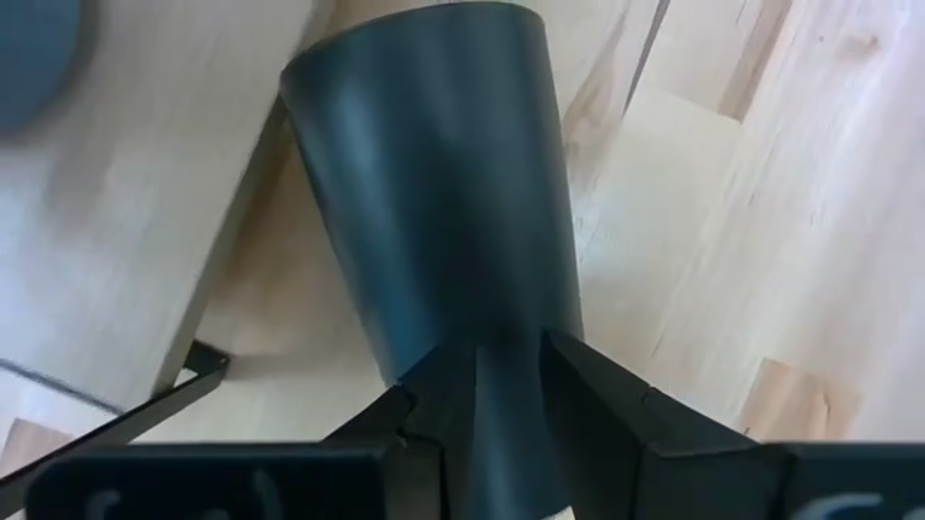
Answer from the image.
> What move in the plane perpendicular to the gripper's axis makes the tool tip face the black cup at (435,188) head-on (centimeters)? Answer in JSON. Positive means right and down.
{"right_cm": -1.7, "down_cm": -3.6}
